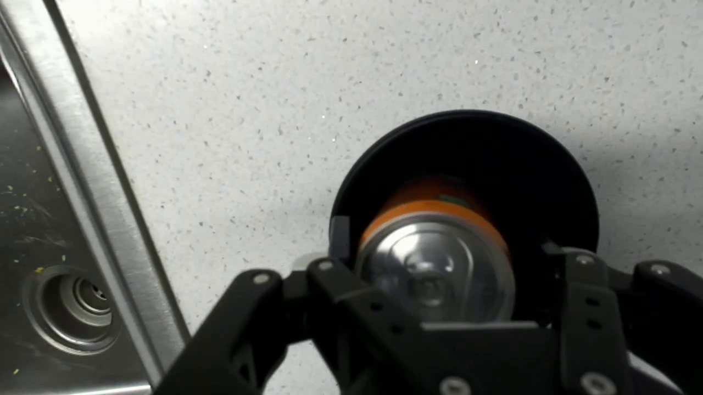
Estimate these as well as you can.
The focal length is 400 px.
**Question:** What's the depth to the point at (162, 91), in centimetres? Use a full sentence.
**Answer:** The z-distance from the camera to the point at (162, 91) is 23.5 centimetres.

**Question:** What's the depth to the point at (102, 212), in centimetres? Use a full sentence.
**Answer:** The z-distance from the camera to the point at (102, 212) is 25.9 centimetres.

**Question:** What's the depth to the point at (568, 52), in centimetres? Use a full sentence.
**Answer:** The z-distance from the camera to the point at (568, 52) is 20.9 centimetres.

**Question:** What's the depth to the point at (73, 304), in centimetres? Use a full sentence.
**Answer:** The z-distance from the camera to the point at (73, 304) is 28.8 centimetres.

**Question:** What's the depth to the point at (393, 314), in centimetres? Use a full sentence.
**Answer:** The z-distance from the camera to the point at (393, 314) is 9.3 centimetres.

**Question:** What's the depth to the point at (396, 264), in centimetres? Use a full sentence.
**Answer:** The z-distance from the camera to the point at (396, 264) is 13.8 centimetres.

